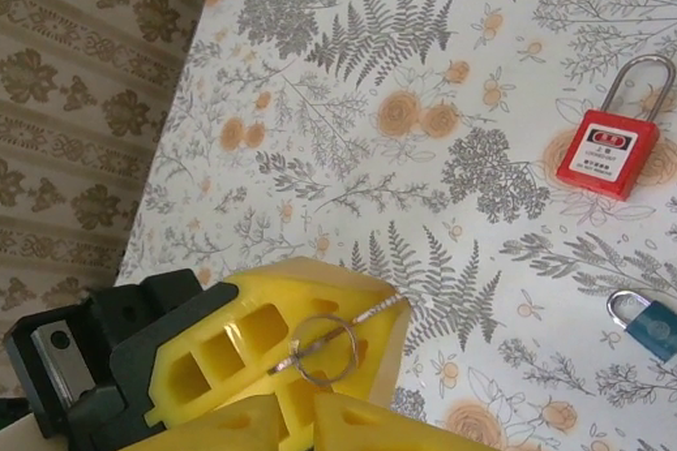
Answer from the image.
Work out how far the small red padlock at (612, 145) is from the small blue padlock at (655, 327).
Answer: 106 mm.
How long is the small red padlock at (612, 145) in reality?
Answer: 89 mm.
